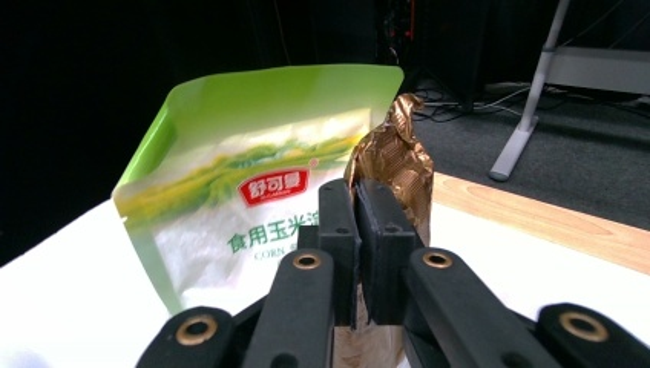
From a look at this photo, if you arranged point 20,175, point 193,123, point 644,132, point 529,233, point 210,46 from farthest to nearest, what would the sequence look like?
point 644,132 → point 210,46 → point 20,175 → point 529,233 → point 193,123

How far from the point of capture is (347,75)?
0.176 m

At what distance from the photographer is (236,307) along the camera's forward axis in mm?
191

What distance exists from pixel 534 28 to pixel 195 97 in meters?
1.926

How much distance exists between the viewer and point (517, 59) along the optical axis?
169.8 centimetres

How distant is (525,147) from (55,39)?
5.622 feet

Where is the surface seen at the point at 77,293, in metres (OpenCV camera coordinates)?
(-0.238, 0.106, 0.319)

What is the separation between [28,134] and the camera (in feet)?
2.991

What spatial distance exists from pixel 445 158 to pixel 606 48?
78.4cm

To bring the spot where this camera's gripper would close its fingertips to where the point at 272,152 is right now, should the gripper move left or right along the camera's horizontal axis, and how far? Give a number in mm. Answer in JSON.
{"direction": "left", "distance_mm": 37}

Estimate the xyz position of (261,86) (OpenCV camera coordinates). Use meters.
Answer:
(-0.030, -0.046, 0.157)

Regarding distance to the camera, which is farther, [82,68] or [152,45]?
[152,45]

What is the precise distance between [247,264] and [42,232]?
117.0 centimetres

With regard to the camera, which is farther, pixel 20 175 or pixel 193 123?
pixel 20 175

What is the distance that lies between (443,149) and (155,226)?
1.503m

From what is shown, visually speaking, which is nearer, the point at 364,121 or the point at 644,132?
the point at 364,121

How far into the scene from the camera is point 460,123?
5.418 ft

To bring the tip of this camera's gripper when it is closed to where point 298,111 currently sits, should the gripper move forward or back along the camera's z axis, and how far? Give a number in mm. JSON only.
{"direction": "forward", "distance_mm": 62}

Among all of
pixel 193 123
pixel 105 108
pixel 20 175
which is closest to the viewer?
pixel 193 123

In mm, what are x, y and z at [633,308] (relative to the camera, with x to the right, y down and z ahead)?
(231, 94, 248)

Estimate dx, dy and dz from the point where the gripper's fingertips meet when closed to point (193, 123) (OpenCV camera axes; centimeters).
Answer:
(-6.5, -3.2, 3.0)

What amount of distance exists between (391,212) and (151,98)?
1.271 meters

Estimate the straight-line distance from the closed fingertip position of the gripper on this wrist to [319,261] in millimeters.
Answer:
45

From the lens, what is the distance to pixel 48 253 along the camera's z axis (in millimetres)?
362

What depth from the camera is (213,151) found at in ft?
0.529

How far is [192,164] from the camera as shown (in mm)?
155

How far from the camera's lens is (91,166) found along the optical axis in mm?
1065
